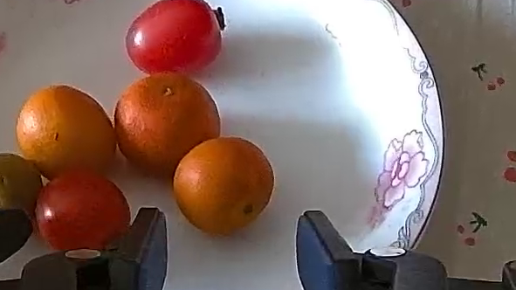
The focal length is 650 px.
Operator: If this photo were flipped top-to-bottom, which side of the orange seen at [224, 184] would the small greenish-brown fruit seen at [3, 182] be on: right or left?
Robot: Left.
Operator: Suppose someone mistakenly exchanged the positions of the small greenish-brown fruit seen at [3, 182] and the orange seen at [224, 184]. Would the orange seen at [224, 184] end up on the right or left of the small greenish-brown fruit seen at [3, 182] from this camera's view?
Robot: Left.
